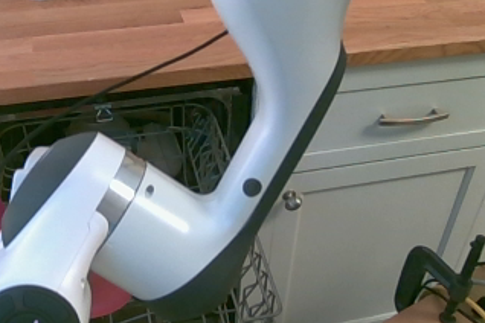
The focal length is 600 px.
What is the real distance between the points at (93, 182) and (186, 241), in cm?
8.2
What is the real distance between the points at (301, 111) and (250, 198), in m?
0.075
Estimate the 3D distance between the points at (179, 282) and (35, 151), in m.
0.230
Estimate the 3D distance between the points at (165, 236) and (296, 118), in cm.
12.9
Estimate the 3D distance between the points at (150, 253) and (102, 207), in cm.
4.9
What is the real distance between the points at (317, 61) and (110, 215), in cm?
17.9
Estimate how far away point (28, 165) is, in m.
0.561
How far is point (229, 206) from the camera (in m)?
0.444
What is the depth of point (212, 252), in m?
0.446
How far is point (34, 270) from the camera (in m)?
0.393
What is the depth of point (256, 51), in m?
0.387
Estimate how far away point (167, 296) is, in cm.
44.9
